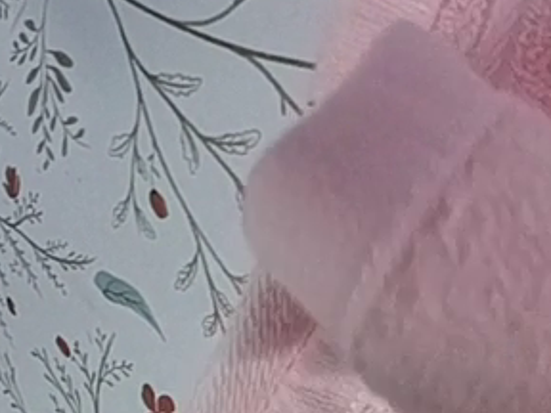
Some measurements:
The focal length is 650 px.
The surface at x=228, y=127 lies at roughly 0.15 meters from the camera.
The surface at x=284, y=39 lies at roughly 0.13 meters from the camera.
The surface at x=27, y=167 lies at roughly 0.21 meters from the camera.
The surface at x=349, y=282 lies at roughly 0.08 meters from the camera.
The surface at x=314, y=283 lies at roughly 0.08 meters from the camera.
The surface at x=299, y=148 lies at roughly 0.09 meters from the camera.
